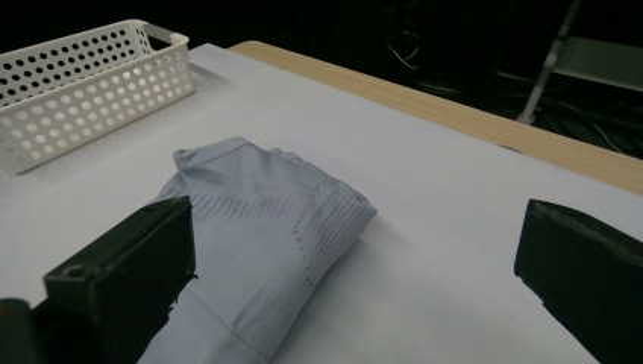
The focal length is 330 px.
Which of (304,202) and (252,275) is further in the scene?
(304,202)

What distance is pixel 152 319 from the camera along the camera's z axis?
0.069m

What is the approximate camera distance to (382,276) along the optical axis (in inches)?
10.03

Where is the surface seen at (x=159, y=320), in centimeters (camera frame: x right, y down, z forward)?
(-3.5, 3.1, 7.2)

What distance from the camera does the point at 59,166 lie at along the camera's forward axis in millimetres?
375

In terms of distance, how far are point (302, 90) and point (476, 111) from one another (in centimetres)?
24.3

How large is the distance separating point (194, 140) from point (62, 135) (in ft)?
0.480

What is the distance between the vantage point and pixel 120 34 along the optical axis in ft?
1.711

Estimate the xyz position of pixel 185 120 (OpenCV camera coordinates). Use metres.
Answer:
(-0.178, -0.081, 0.434)

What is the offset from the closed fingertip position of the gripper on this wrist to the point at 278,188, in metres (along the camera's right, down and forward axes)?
(-0.040, -0.001, 0.127)

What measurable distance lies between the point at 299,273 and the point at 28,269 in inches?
9.69

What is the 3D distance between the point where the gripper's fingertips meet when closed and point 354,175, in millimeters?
230

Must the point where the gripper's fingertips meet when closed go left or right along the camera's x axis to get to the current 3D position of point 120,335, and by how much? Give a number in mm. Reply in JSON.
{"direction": "left", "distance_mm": 46}

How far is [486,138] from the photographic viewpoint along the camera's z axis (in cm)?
39.7

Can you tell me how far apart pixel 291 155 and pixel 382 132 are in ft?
0.469

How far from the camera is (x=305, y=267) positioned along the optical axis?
8.00 inches

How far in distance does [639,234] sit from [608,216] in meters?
0.023

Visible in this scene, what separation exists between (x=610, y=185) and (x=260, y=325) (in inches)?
13.49

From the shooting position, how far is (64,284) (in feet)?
0.177

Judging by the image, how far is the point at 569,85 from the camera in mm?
1487

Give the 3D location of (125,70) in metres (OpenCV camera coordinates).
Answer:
(-0.236, -0.134, 0.394)

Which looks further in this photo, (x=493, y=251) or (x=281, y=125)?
(x=281, y=125)

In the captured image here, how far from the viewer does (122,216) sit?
31.5cm

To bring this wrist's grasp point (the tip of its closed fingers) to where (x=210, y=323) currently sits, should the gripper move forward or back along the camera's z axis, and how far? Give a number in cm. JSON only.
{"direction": "forward", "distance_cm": 7.7}

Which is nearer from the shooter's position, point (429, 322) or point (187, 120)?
point (429, 322)

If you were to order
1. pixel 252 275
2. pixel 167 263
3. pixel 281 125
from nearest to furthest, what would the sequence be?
pixel 167 263, pixel 252 275, pixel 281 125

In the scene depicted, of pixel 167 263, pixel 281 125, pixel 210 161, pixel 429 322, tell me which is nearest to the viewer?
pixel 167 263
